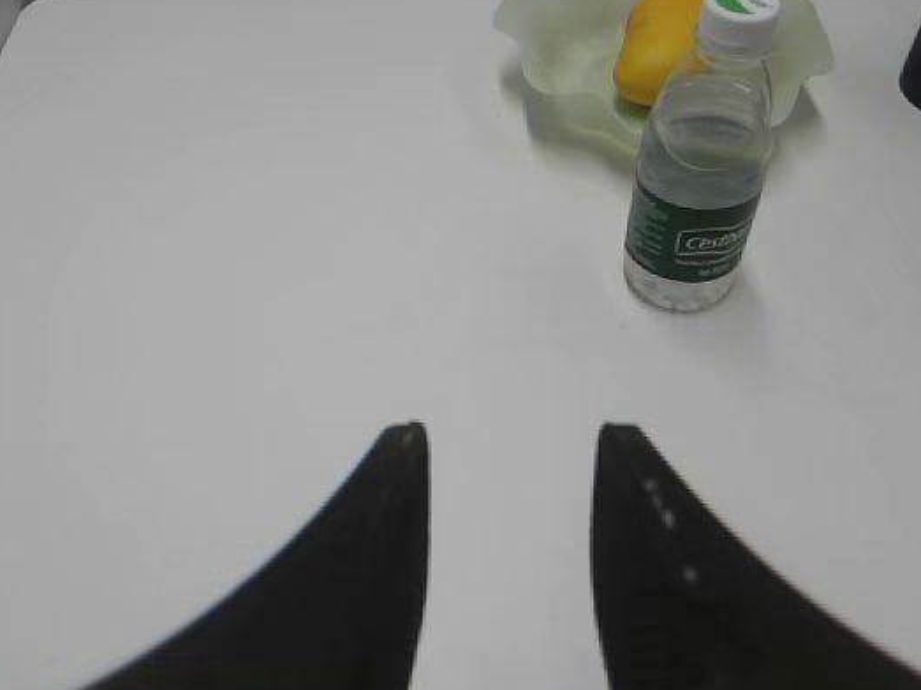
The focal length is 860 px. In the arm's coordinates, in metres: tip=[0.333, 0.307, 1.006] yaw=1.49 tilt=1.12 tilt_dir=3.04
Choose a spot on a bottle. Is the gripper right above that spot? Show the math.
Bottle: at (692, 162)
Going straight down, the gripper lands: below the picture
Gap right in the picture ≈ 0.095 m
Gap up in the picture ≈ 0.242 m
Picture right, in the arm's axes = (cos(yaw), sin(yaw)) = (cos(1.49), sin(1.49)) = (0.081, 0.997)
Picture up, in the arm's axes = (-sin(yaw), cos(yaw)) = (-0.997, 0.081)
Move = gap right · picture right + gap up · picture up = 0.095 · (0.081, 0.997) + 0.242 · (-0.997, 0.081) = (-0.234, 0.114) m
New position = tip + move = (0.333, 0.307) + (-0.234, 0.114) = (0.099, 0.421) m
Length of the move = √((-0.234)² + 0.114²) = 0.260 m
Lined up (within 0.02 m)? 0.260 ≥ 0.02, so no
